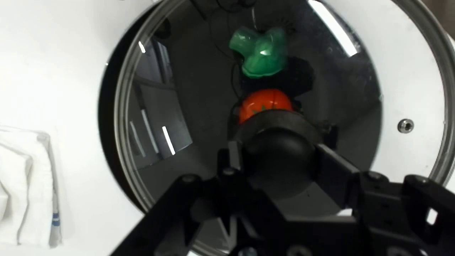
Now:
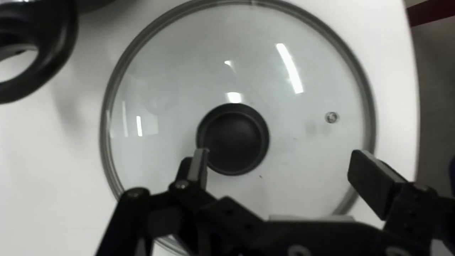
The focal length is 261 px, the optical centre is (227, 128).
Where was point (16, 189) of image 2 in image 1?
out of view
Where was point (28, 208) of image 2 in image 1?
out of view
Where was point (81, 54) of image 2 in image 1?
hidden
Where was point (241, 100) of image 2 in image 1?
hidden
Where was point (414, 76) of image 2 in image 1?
out of view
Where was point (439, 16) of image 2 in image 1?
out of view
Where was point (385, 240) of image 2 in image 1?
on the gripper
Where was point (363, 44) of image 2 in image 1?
out of view
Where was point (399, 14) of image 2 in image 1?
out of view
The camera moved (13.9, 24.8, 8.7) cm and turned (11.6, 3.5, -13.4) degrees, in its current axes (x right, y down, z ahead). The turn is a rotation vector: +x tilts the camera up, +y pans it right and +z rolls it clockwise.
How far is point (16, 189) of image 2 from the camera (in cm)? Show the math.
Match in image 1: out of view, so can't triangulate
Estimated depth ≈ 25.8 cm
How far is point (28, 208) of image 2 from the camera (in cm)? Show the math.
Match in image 1: out of view, so can't triangulate
Estimated depth ≈ 25.9 cm
